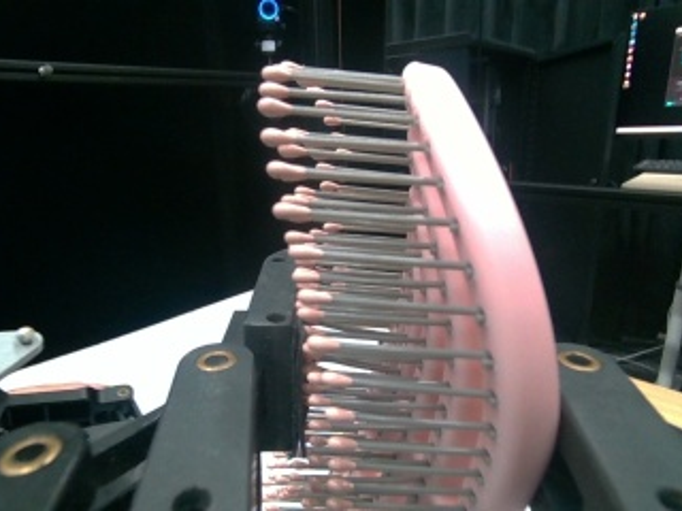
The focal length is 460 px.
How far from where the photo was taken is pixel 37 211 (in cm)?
103.2

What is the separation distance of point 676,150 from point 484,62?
632mm

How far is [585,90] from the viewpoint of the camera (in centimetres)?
149.5

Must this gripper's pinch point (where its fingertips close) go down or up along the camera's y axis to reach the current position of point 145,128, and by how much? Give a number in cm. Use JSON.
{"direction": "up", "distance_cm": 33.4}

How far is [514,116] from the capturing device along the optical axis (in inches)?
68.38

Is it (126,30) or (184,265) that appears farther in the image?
(184,265)

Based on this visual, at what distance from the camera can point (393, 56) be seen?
1.657 meters

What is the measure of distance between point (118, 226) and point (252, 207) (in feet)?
1.363

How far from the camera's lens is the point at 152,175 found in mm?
1215

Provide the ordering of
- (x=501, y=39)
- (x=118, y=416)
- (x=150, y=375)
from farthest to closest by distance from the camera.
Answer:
(x=501, y=39) > (x=150, y=375) > (x=118, y=416)

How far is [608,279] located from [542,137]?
1.825ft

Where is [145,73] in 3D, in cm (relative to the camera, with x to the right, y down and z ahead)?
(-47.1, -44.0, 110.2)

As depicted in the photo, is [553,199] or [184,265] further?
[184,265]

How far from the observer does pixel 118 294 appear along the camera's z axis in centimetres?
120.7

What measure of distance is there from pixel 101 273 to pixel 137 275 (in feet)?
0.312

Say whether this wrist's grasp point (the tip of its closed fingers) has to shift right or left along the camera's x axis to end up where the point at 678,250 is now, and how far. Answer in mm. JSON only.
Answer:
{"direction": "right", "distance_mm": 1020}

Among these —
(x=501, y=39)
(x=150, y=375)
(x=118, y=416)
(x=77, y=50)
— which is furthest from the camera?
(x=501, y=39)

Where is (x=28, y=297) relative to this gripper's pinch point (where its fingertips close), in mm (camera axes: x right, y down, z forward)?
(-733, 90, 941)

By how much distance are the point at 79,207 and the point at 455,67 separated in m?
1.173

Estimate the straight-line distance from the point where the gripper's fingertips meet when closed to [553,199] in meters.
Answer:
1.083

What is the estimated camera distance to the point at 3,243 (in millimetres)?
997

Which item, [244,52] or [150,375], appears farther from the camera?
[244,52]

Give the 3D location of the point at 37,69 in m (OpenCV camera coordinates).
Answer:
(-0.634, -0.390, 0.944)

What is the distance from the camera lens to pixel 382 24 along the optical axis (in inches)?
56.32

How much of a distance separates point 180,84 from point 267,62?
0.336 meters

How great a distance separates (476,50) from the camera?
1.476m

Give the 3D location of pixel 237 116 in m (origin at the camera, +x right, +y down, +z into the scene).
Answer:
(-0.307, -0.414, 1.365)
